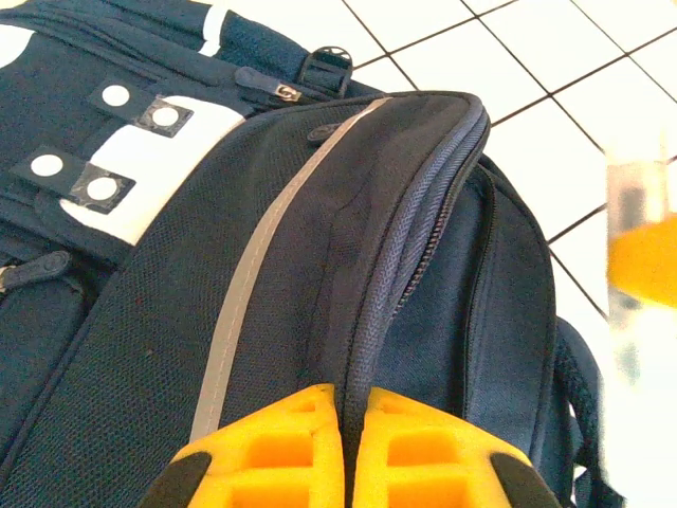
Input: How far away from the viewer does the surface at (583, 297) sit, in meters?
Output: 0.29 meters
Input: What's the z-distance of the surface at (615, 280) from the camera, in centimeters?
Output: 13 centimeters
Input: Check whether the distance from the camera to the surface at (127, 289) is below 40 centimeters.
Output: yes
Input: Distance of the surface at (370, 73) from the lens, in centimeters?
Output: 34 centimeters
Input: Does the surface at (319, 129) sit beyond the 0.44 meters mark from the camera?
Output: no
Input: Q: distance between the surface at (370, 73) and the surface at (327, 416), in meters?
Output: 0.32 meters
